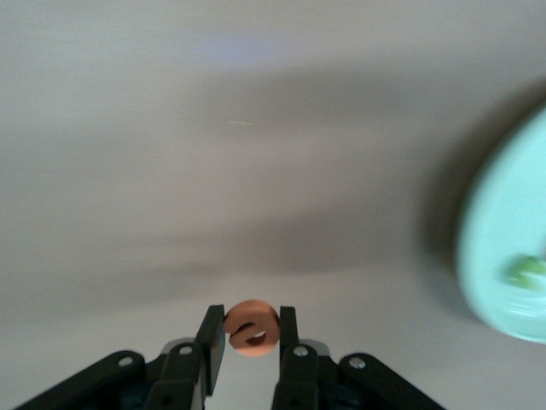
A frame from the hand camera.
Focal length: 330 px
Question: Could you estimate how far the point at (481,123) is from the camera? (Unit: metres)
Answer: About 0.202 m

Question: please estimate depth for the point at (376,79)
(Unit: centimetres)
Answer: About 18.6 cm

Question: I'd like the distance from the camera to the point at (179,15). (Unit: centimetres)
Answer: About 16.6 cm

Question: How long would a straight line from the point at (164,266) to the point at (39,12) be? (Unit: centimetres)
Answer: About 15.3 cm

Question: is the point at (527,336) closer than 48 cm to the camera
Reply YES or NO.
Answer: YES

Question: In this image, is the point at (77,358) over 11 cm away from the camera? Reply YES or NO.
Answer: YES

